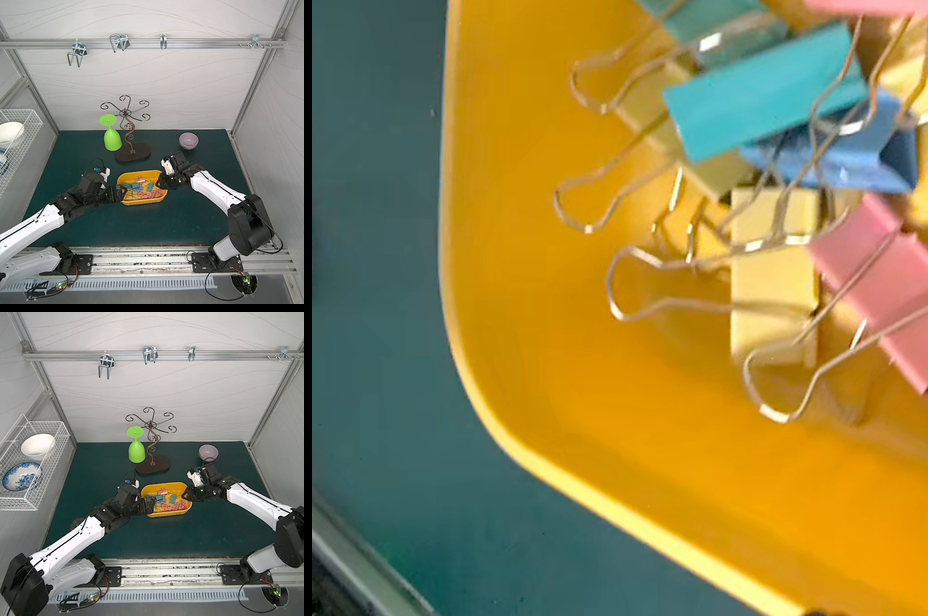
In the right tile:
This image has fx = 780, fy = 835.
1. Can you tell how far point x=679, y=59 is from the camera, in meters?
Looks like 0.254 meters.
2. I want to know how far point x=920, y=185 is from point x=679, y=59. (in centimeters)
They're about 8.9 centimeters apart.
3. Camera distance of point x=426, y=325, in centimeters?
Approximately 42.9 centimeters.
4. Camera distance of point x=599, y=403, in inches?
Its depth is about 10.1 inches.
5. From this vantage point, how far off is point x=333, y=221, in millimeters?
The camera is 491 millimeters from point x=333, y=221.
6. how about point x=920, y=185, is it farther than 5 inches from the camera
Yes
